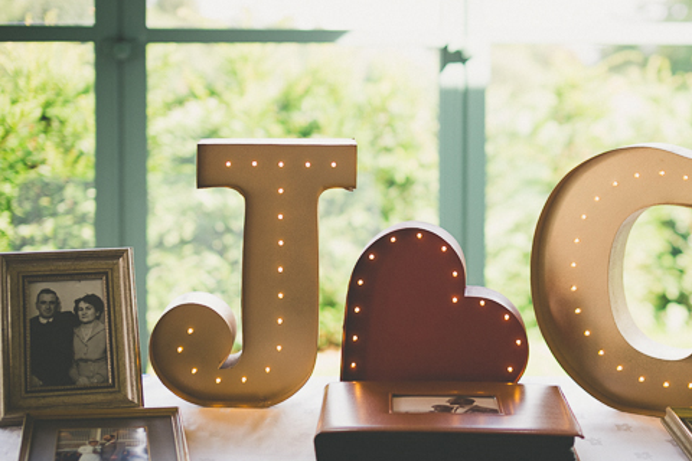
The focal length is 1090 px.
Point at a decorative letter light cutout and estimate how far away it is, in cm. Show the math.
Location: (263, 275)
Endpoints: (216, 405), (300, 140)
Apparent span = √((300 − 216)² + (405 − 140)²) = 278 px
Actual span ≈ 39.8 cm
Distance = focal length × actual span / apparent span = 1090 × 39.8 / 278 = 156.1 cm
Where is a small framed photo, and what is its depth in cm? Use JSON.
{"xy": [103, 457], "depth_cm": 135.3}
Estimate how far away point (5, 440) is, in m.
1.436
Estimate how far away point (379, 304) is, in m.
1.562
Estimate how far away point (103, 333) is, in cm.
150.6
